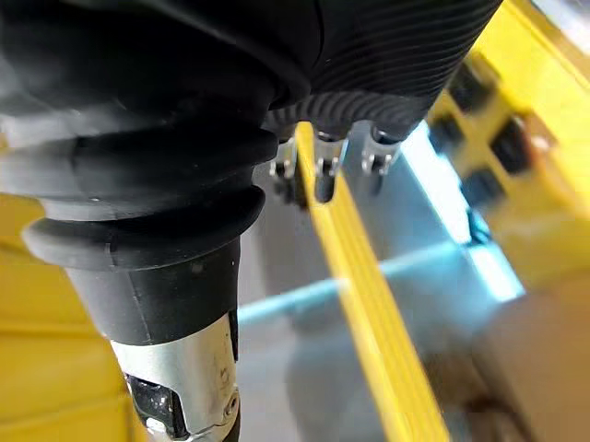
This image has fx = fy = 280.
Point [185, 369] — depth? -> Roughly 8.0 cm
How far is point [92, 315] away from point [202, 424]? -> Roughly 4.7 cm
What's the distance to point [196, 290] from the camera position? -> Roughly 7.1 cm
